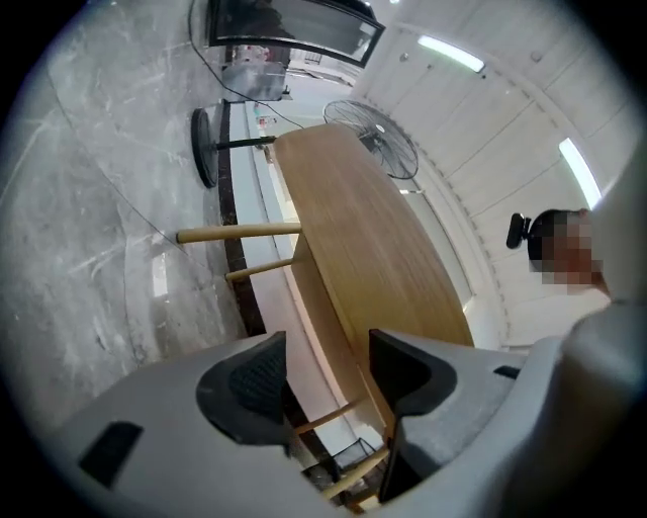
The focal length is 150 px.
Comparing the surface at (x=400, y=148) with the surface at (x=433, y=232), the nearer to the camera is the surface at (x=433, y=232).
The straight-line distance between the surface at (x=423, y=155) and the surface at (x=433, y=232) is 1.40 m.
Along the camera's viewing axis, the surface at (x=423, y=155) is 2.02 m out.
